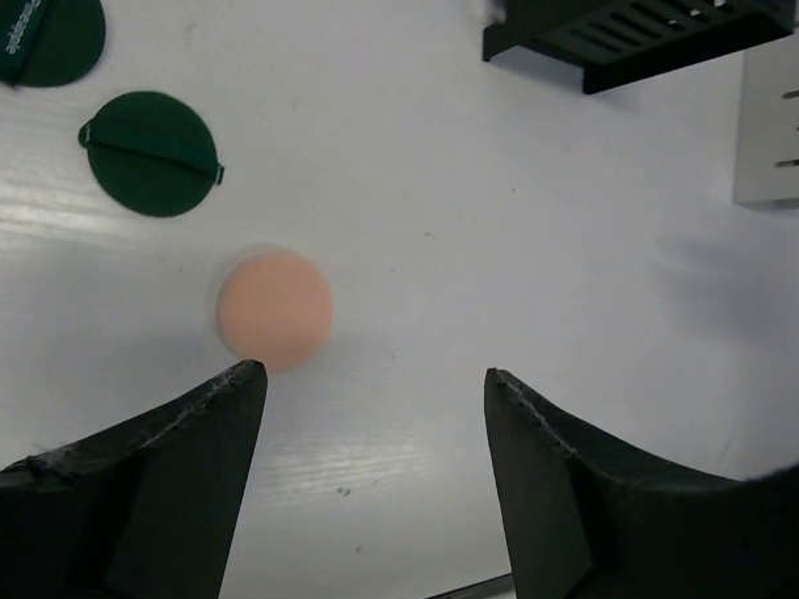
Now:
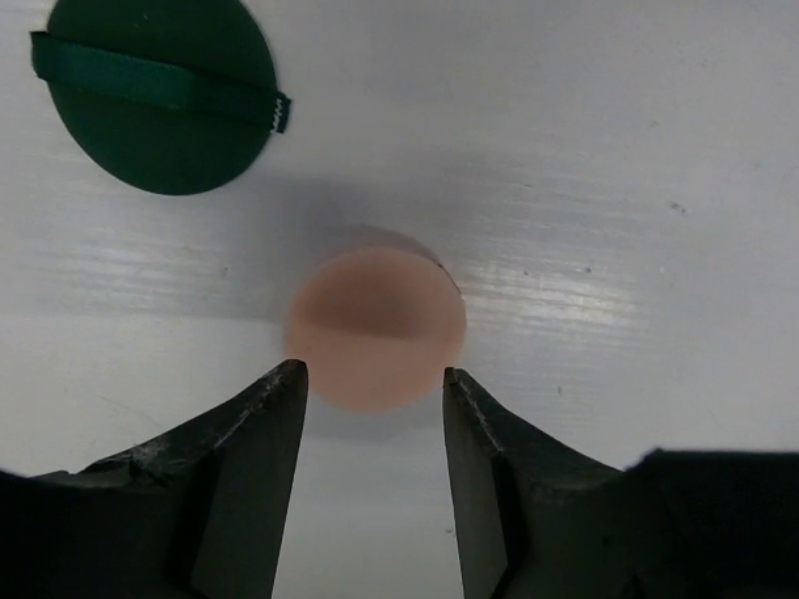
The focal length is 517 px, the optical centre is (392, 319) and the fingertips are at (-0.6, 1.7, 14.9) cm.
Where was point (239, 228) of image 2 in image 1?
[189, 242]
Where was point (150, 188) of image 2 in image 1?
[137, 209]
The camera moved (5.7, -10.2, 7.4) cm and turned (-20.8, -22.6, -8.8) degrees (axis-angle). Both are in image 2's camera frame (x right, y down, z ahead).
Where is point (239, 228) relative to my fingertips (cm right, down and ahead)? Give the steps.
Match in image 1: (189, 242)
Lens distortion: small
Without the rotation = (189, 242) rotated by (20.8, 22.6, 8.8) degrees = (422, 24)
Shift in y = 24 - 228 = -204 px
Pixels from centre = 24 - 319 = -295 px
Depth = (focal length * move down - pixels from centre * move ahead) / shift = (517 * (-10.2) - (-295) * 7.4) / (-204) = (-5273.4 - (-2183)) / (-204) = -3090.4 / (-204) = 15.1 cm
Right of the camera = (x - centre x) * depth / focal length = (239 - 392) * 15.1 / 517 = -4.5 cm
Down from the camera = (y - centre y) * depth / focal length = (228 - 319) * 15.1 / 517 = -2.7 cm
Offset = (right, down, depth) - fingertips = (-4.5, -2.7, 15.1) - (-0.6, 1.7, 14.9) = (-3.9, -4.4, 0.2) cm
Between the fingers? no
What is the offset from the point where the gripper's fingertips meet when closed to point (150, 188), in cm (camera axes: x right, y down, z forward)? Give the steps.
Match in image 1: (137, 209)
Lens distortion: small
Without the rotation = (137, 209) rotated by (20.8, 22.6, 8.8) degrees = (374, -17)
Shift in x = 374 - 150 = 224 px
Pixels from centre = 374 - 392 = -18 px
Depth = (focal length * move right - pixels from centre * move ahead) / shift = (517 * 5.7 - (-18) * 7.4) / 224 = (2946.9 - (-133.2)) / 224 = 3080.1 / 224 = 13.8 cm
Right of the camera = (x - centre x) * depth / focal length = (150 - 392) * 13.8 / 517 = -6.5 cm
Down from the camera = (y - centre y) * depth / focal length = (188 - 319) * 13.8 / 517 = -3.5 cm
Offset = (right, down, depth) - fingertips = (-6.5, -3.5, 13.8) - (-0.6, 1.7, 14.9) = (-5.9, -5.2, -1.1) cm
Between the fingers? no
